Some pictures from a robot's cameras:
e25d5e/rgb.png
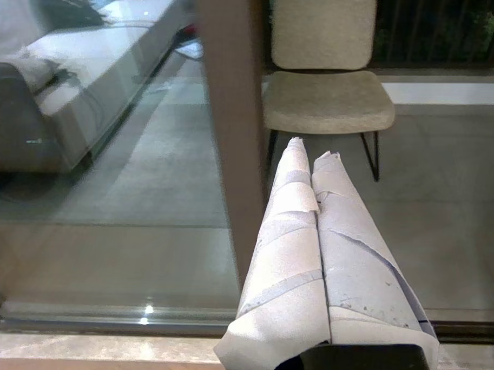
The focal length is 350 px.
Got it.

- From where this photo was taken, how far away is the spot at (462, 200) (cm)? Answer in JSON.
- {"estimate_cm": 152.6}
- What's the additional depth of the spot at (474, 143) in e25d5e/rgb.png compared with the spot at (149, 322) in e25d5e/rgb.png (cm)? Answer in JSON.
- {"estimate_cm": 68.6}
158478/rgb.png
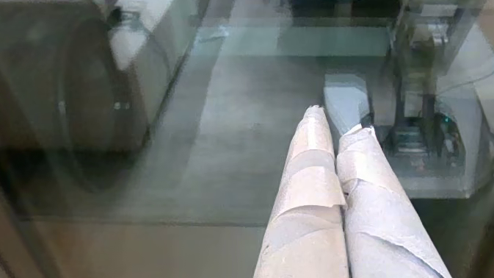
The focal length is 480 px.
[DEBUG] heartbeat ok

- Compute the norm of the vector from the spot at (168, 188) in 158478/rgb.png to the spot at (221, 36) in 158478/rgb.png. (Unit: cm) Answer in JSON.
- {"estimate_cm": 27.6}
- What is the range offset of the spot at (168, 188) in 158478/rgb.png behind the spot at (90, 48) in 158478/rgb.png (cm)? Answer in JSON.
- {"estimate_cm": 13.6}
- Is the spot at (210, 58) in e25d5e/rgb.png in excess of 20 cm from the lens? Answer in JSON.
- {"estimate": true}
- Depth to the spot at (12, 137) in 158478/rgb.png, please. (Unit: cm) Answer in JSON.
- {"estimate_cm": 72.6}
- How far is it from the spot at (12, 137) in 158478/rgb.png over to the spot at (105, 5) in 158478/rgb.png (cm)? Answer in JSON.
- {"estimate_cm": 27.3}
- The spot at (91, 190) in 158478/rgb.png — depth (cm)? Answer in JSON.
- {"estimate_cm": 77.8}
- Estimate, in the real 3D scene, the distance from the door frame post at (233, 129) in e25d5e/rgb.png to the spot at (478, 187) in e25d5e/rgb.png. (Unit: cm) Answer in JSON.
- {"estimate_cm": 148.9}
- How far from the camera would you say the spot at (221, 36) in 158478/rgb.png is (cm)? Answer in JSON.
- {"estimate_cm": 59.4}
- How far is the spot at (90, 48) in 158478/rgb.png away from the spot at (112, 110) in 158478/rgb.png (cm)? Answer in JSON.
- {"estimate_cm": 9.4}
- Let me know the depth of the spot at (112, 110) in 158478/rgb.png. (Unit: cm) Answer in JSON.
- {"estimate_cm": 68.0}
